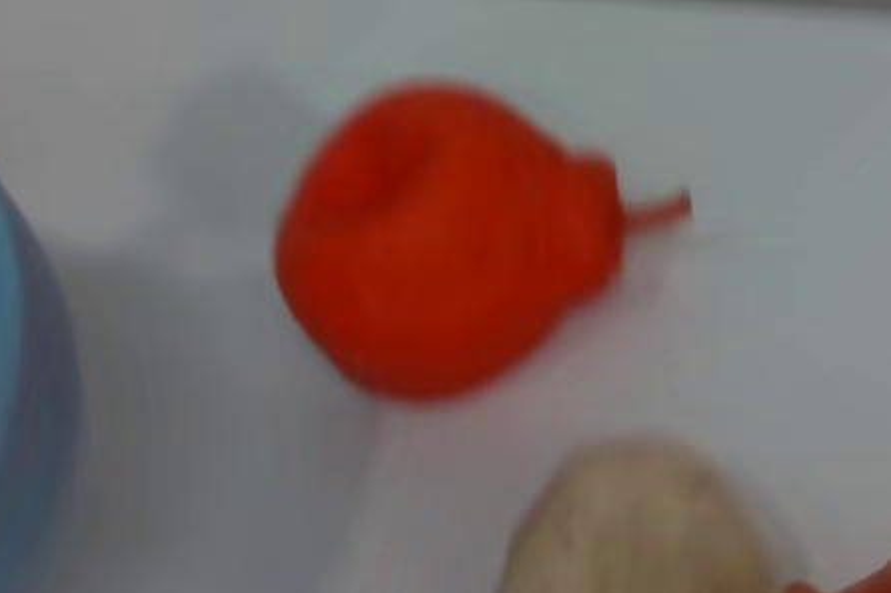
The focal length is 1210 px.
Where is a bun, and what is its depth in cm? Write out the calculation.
Pixel: (634, 548)
Edges: (514, 536), (764, 536)
Size in pixels = 764 − 514 = 250 px
Real size ≈ 5.1 cm
Depth = focal length × real size / size in pixels = 1210 × 5.1 / 250 = 24.7 cm
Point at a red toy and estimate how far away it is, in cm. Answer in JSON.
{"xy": [446, 240], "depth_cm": 28.5}
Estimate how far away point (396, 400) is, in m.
0.320
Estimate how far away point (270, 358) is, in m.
0.349
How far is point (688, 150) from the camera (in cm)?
35.6
